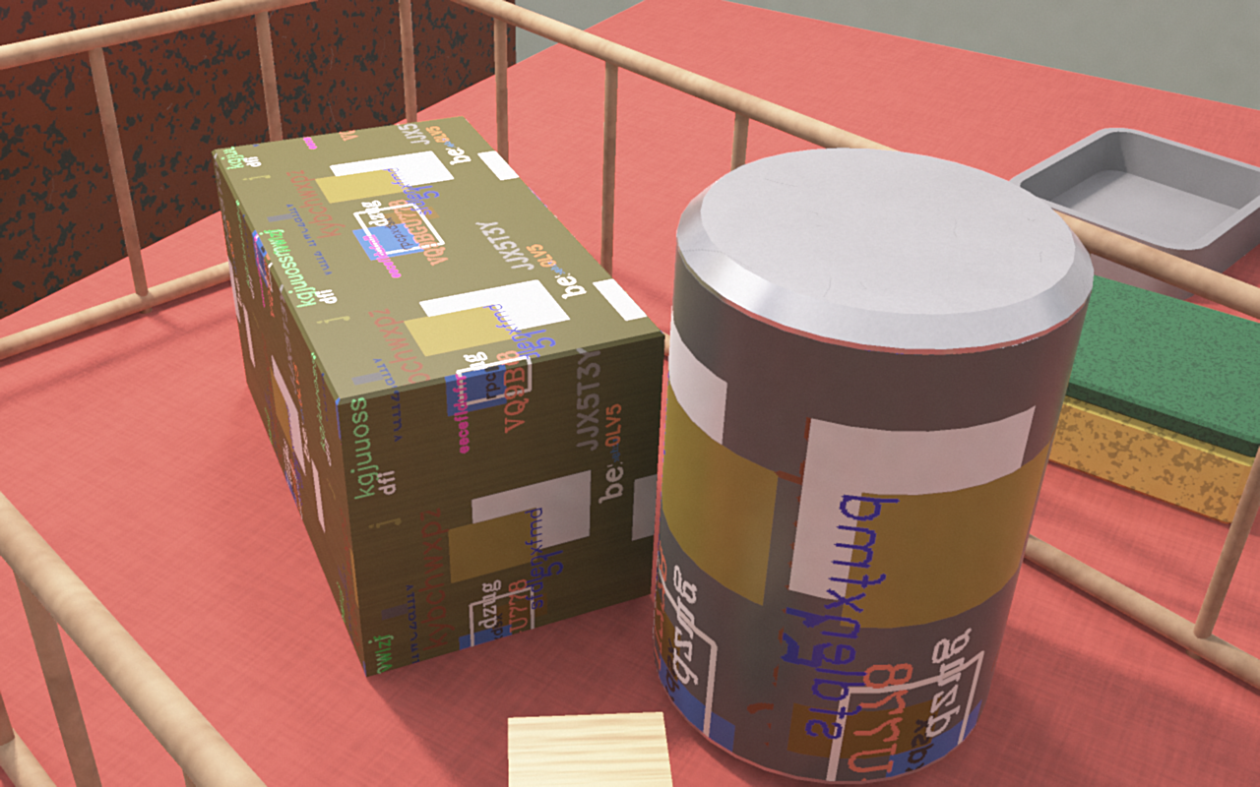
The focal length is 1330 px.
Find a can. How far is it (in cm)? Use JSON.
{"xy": [854, 452], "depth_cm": 22.1}
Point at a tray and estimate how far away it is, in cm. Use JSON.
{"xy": [1154, 200], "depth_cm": 50.5}
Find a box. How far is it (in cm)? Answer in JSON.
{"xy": [442, 386], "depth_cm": 25.8}
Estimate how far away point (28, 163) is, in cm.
53.0
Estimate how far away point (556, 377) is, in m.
0.269
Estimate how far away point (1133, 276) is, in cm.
44.7
